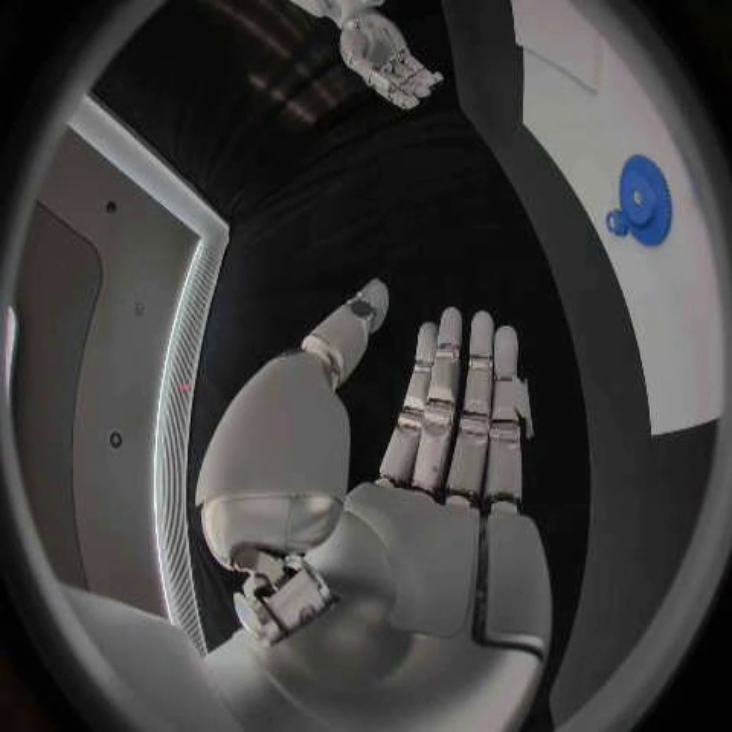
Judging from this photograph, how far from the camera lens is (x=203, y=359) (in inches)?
49.74

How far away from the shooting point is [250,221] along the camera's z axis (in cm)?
128.5

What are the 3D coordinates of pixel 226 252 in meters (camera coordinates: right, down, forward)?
(-1.195, -0.766, 1.395)

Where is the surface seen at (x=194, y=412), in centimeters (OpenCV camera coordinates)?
(-122.3, 25.2, 113.6)

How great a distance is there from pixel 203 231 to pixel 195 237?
0.244 feet

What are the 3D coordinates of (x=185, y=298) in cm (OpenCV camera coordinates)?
(-137.8, -41.3, 116.0)

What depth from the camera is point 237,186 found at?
112.6 centimetres

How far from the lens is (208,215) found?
3.820 ft

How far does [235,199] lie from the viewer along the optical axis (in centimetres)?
121.9

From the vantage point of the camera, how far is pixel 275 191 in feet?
4.020

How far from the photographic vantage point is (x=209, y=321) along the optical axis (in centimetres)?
130.7

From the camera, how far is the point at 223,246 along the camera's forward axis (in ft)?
4.563

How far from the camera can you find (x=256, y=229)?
47.76 inches
